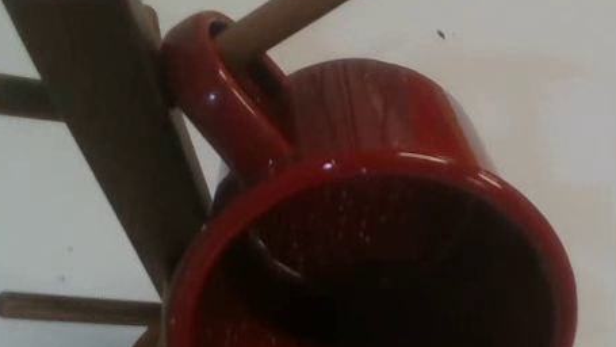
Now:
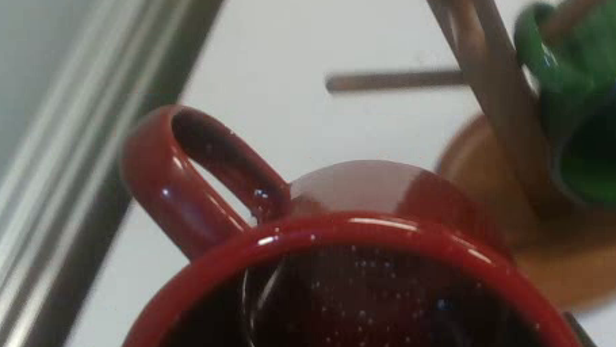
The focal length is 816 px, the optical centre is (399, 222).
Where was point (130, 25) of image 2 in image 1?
out of view
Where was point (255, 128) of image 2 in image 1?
out of view
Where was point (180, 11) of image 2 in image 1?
out of view
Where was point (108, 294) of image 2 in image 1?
out of view
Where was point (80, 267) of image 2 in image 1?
out of view
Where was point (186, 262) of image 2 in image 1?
out of view
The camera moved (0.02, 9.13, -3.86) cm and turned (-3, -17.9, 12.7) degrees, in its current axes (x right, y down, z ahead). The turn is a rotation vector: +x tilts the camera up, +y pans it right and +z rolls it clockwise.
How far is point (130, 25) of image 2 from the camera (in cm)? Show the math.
Same point in image 1: out of view, so can't triangulate
Estimated depth ≈ 72.7 cm
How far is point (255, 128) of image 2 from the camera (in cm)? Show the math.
Same point in image 1: out of view, so can't triangulate
Estimated depth ≈ 59.4 cm
